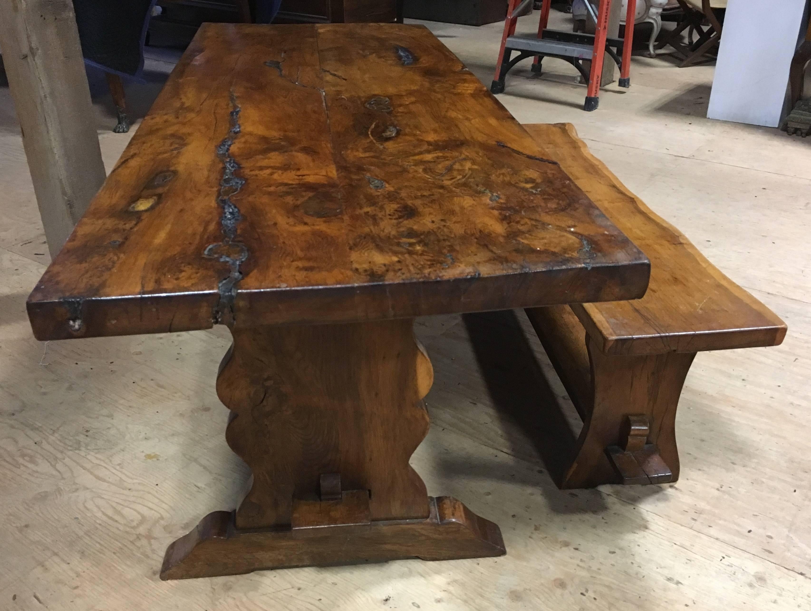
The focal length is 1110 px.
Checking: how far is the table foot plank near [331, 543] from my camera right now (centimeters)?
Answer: Looks like 252.5 cm.
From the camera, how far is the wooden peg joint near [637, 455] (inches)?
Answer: That's 104.9 in.
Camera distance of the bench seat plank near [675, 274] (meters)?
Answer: Somewhere near 2.672 m.
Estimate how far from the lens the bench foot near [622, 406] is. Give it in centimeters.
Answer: 264.8 cm from the camera.
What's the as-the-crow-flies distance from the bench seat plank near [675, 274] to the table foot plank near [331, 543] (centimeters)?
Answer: Approximately 103.2 cm.
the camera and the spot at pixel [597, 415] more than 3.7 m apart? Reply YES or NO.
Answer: NO
